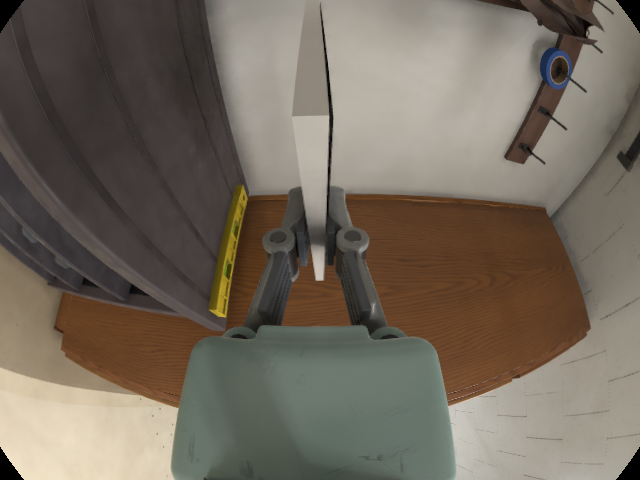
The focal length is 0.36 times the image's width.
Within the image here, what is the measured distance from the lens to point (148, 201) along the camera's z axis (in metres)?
0.214

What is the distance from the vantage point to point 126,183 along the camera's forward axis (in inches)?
6.81

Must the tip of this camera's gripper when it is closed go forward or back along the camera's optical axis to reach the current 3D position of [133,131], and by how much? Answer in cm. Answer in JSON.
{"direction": "forward", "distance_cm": 3.3}

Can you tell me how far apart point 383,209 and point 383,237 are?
0.104 metres

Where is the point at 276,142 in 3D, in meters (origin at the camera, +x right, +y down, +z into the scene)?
(-0.110, -0.247, 0.539)

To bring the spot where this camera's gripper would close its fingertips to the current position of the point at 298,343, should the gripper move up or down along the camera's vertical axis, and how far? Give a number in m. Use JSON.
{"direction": "down", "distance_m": 0.042}

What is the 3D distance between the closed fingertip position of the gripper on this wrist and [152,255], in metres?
0.219

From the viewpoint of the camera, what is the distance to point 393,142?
540 mm

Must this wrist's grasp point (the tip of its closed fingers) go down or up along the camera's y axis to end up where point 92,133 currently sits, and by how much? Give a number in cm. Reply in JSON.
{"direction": "up", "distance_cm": 7.9}

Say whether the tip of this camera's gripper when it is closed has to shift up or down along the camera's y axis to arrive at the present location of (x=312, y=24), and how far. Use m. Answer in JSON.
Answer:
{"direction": "up", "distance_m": 0.077}

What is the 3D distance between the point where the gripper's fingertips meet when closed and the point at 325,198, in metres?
0.056

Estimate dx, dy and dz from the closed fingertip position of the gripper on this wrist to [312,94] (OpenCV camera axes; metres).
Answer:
(0.000, -0.020, -0.088)

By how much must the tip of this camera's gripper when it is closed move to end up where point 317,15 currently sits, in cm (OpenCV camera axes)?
(0.1, -9.3, -6.3)

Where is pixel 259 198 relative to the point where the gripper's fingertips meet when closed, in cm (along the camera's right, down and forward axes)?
(-18.6, -11.4, 55.3)

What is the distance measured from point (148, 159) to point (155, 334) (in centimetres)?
47.7

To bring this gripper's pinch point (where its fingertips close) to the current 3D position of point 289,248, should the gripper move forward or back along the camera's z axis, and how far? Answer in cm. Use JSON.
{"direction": "back", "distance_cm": 3.5}

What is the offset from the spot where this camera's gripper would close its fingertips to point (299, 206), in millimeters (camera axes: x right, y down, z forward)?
(-9, -3, -15)

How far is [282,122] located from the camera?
491mm

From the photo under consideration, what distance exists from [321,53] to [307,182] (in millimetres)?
43

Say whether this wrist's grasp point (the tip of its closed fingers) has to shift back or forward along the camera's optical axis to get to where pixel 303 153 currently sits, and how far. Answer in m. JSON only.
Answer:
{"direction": "back", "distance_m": 0.079}
